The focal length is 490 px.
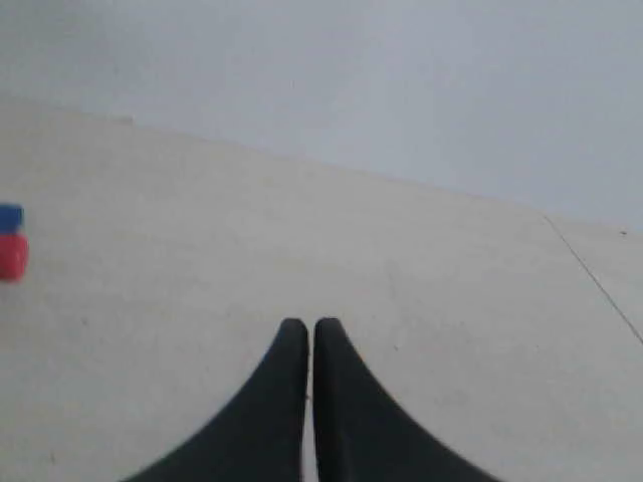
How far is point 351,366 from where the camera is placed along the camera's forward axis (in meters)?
0.092

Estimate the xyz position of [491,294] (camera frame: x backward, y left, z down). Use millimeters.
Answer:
(-517, -178, 77)

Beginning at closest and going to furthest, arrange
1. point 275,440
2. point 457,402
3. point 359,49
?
point 275,440 → point 457,402 → point 359,49

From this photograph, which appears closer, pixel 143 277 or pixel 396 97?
pixel 143 277

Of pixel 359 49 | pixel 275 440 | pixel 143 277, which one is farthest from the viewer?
pixel 359 49

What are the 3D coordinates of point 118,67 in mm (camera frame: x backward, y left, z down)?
(-626, 253, -192)

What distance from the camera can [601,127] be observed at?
646mm

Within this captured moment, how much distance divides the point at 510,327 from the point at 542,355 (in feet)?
0.122

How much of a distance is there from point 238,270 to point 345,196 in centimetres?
22.6

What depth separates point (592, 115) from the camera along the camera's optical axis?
0.640 metres

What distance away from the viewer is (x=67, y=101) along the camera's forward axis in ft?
2.134

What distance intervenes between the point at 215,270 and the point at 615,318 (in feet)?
1.354

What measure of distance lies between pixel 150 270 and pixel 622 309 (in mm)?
489

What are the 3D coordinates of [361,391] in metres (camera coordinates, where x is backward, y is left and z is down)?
(-0.084, -0.007, 0.029)

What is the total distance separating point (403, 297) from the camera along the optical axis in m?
0.483

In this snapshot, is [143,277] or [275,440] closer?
[275,440]

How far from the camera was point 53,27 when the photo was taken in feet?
1.984

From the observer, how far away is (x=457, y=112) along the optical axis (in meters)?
0.642

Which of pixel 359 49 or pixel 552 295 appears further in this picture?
pixel 359 49

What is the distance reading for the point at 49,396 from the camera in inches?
12.66

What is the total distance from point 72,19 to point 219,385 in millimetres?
489

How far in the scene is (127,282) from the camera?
426mm

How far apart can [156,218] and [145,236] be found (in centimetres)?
3.4
